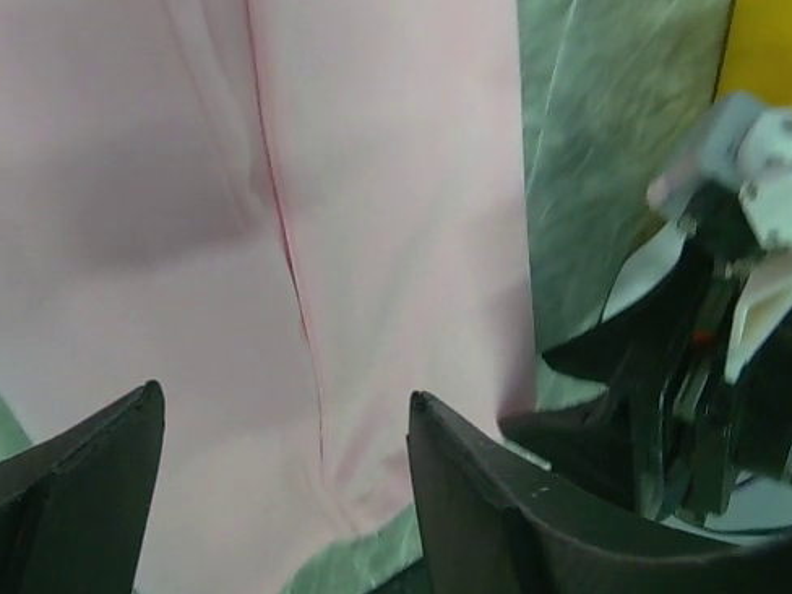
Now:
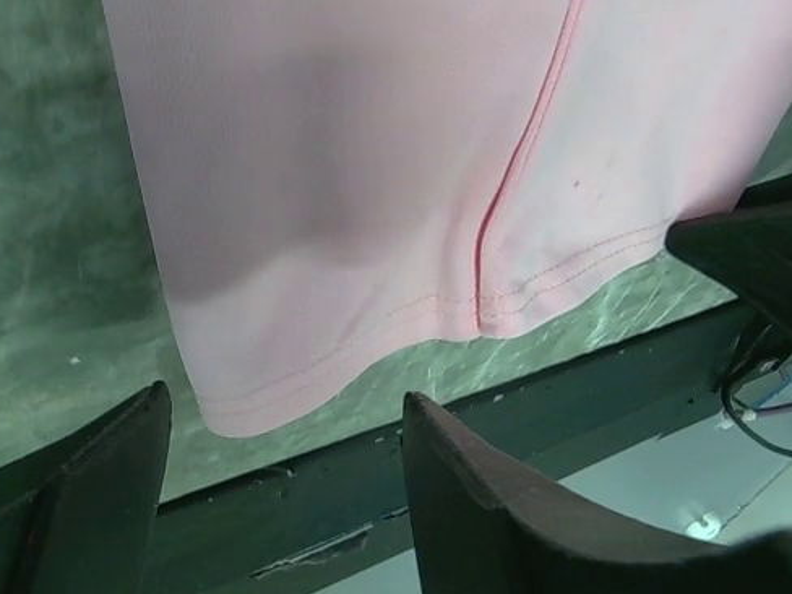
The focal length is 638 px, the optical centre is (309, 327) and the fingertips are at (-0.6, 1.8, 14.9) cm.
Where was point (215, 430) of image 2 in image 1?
out of view
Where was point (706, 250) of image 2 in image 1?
[538, 442]
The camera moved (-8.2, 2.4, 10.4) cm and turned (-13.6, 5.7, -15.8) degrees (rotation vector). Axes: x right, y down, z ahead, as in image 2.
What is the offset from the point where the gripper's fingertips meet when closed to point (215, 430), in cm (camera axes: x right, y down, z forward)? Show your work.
Match in image 1: out of view, so can't triangulate
Estimated depth ≈ 20.0 cm
Right of the camera = (x - centre x) × depth / focal length = (215 - 309) × 20.0 / 638 = -2.9 cm
Down from the camera = (y - centre y) × depth / focal length = (430 - 327) × 20.0 / 638 = 3.2 cm
From the fingertips = (right, down, depth) - fingertips = (-2.9, 3.2, 20.0) - (-0.6, 1.8, 14.9) = (-2.3, 1.4, 5.1) cm
Between the fingers? no
